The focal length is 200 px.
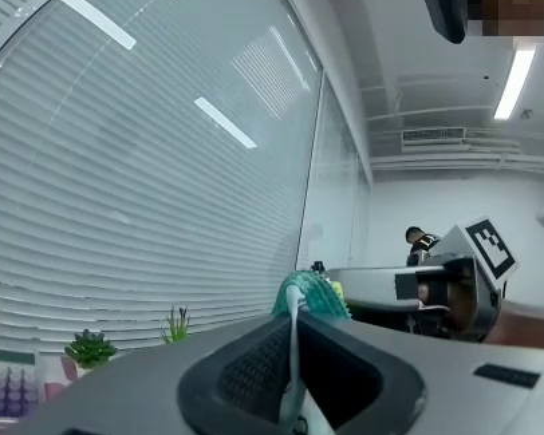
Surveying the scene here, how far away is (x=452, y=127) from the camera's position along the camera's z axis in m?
1.949

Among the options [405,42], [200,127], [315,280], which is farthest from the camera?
[405,42]

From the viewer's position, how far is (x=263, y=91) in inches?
27.67

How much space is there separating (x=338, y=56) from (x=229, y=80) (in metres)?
1.549

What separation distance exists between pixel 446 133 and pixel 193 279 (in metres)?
3.206

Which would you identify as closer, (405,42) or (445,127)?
(405,42)

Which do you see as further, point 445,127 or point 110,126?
point 445,127

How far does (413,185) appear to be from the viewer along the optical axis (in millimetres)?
2676

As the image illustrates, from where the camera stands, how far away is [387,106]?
92.66 inches

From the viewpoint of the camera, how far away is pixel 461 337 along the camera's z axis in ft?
0.329

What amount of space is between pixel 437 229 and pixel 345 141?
201.2 cm

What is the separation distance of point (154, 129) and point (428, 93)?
3.084 meters

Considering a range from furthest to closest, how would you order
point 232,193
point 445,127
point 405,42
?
1. point 445,127
2. point 405,42
3. point 232,193

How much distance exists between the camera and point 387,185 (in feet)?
9.467

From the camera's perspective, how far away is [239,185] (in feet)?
2.085

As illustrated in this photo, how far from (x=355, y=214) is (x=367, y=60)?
186.6 centimetres

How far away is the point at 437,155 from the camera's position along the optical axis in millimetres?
2226

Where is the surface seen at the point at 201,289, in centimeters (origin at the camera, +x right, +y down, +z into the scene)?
(-19.3, 19.7, 52.9)

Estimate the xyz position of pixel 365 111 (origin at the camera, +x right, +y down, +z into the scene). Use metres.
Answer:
(1.336, -1.545, 2.543)

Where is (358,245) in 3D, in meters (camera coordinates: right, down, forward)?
(0.956, 0.321, 2.123)

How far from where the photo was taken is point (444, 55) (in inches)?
54.57

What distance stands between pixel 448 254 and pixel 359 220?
86.12 inches

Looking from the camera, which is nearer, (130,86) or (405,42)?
(130,86)
